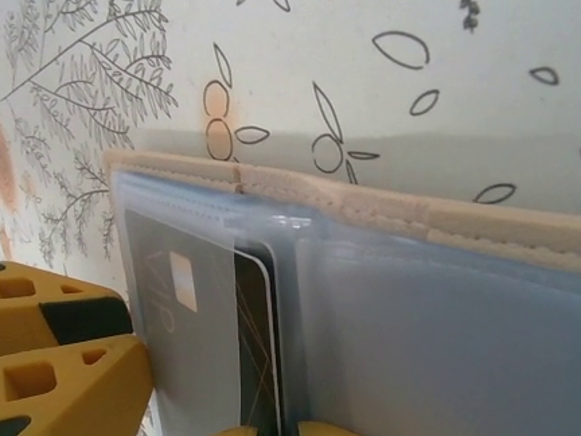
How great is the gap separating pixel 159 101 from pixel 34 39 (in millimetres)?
89

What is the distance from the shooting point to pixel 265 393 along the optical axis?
0.319ft

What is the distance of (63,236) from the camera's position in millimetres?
207

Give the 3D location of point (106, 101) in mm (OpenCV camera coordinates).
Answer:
(-52, -33, 151)

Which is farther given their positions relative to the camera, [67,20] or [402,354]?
[67,20]

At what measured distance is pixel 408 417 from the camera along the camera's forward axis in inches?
3.14

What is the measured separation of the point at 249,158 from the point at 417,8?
4.5cm

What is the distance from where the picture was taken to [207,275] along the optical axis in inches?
4.20

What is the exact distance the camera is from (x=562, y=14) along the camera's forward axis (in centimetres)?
5.8

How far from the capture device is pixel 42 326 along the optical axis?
0.137 m

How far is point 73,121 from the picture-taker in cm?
17.3

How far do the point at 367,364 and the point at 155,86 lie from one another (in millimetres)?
83

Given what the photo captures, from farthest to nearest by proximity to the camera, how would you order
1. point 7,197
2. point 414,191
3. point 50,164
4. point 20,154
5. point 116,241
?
point 7,197, point 20,154, point 50,164, point 116,241, point 414,191

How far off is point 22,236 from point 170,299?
0.171m

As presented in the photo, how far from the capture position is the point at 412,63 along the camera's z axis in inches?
2.90

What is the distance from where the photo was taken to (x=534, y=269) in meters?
0.064

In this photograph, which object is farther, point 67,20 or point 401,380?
point 67,20

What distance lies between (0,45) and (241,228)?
17.9cm

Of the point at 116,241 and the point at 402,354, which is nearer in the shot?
the point at 402,354

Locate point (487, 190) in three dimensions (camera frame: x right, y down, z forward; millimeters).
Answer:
(25, -3, 68)

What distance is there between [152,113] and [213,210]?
0.135 feet

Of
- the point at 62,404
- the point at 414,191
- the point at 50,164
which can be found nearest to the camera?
the point at 414,191

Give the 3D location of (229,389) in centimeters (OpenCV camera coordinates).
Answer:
(-1.3, 3.6, 10.7)
